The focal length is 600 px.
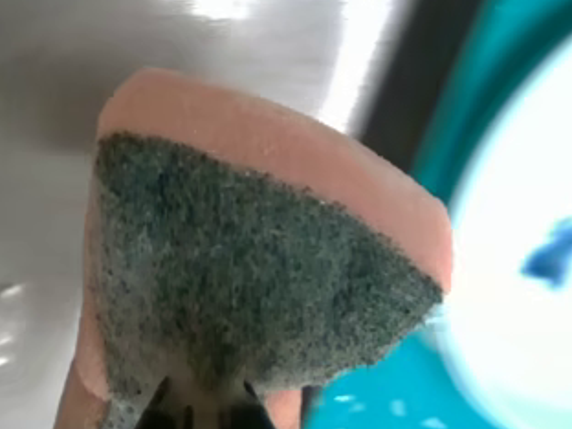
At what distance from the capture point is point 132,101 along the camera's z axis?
0.302 ft

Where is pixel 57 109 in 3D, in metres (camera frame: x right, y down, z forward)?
(-0.065, -0.030, 0.162)

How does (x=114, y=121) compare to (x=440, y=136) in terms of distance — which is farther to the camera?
(x=440, y=136)

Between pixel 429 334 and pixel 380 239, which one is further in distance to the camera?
pixel 429 334

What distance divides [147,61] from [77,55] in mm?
19

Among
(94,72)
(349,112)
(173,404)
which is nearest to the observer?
(173,404)

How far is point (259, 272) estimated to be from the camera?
0.304 feet

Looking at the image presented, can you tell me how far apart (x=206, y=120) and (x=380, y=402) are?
0.183 meters

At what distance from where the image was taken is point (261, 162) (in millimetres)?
90

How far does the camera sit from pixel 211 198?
0.288 ft

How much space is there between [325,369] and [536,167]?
13.8 centimetres

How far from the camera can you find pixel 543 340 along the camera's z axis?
0.247 m

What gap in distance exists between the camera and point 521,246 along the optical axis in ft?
0.738

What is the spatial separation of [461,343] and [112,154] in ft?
0.600

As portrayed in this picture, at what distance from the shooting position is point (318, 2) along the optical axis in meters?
0.168

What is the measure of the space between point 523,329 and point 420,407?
0.050 m

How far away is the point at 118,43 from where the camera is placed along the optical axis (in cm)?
15.9

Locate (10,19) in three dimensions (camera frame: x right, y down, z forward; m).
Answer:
(-0.074, -0.052, 0.149)

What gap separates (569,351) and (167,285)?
21.2cm

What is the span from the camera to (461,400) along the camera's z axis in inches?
9.97

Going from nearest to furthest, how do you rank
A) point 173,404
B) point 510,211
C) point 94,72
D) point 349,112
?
point 173,404
point 94,72
point 349,112
point 510,211

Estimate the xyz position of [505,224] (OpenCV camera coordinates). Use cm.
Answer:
(7.5, 0.3, 21.9)

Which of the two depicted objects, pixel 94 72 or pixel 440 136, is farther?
pixel 440 136
